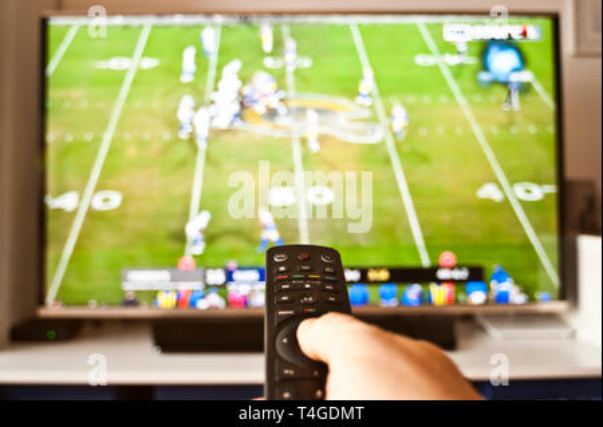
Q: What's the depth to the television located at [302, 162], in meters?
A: 1.678 meters.
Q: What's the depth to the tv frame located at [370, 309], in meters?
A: 1.662 meters.
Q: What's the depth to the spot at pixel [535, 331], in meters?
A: 1.690 meters.
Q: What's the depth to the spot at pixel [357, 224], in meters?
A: 1.677 meters.
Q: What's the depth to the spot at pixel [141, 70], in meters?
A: 1.695 meters.
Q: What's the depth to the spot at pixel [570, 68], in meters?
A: 1.835 meters.
